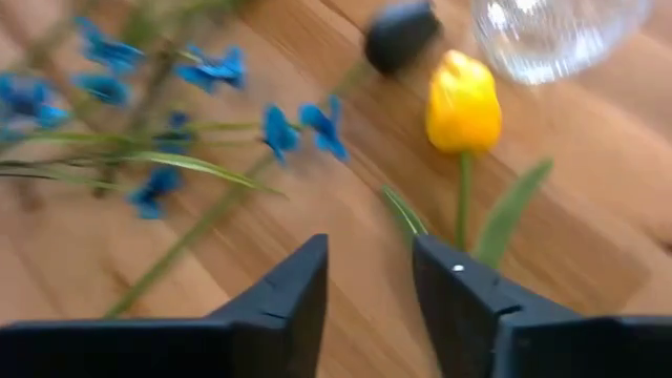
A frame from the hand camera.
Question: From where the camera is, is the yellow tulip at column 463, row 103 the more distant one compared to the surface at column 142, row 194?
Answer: no

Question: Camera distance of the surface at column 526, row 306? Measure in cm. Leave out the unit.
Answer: 6.2

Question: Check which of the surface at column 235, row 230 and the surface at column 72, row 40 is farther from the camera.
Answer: surface at column 72, row 40

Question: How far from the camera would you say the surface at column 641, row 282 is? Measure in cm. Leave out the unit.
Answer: 16.5

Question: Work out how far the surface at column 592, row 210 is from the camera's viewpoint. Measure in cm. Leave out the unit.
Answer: 17.4

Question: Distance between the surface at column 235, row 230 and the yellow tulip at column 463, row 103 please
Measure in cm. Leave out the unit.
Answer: 14.8

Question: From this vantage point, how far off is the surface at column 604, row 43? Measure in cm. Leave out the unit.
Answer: 18.4

